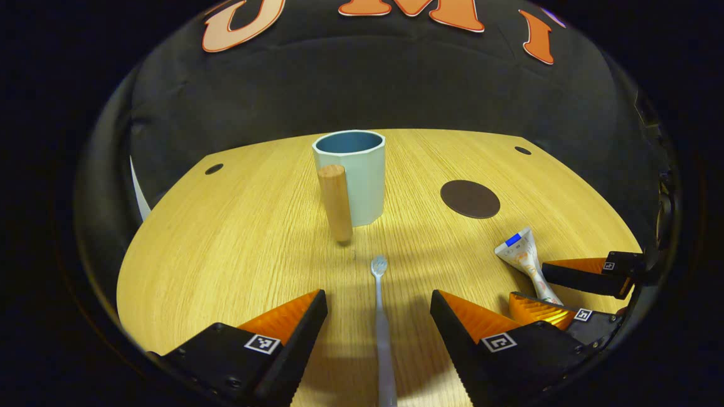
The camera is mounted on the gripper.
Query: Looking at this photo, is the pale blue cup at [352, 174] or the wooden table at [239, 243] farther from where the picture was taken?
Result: The wooden table.
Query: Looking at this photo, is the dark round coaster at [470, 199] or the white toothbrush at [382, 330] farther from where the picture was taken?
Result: The dark round coaster.
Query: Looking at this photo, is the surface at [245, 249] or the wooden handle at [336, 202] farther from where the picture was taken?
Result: The surface at [245, 249].
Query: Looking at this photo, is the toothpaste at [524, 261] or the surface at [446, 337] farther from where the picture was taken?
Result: The toothpaste at [524, 261].
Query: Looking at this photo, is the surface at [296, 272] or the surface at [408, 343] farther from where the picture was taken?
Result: The surface at [296, 272].
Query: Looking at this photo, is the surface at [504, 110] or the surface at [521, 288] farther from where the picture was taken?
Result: The surface at [504, 110].
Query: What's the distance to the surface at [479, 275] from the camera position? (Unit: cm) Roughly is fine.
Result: 17 cm.
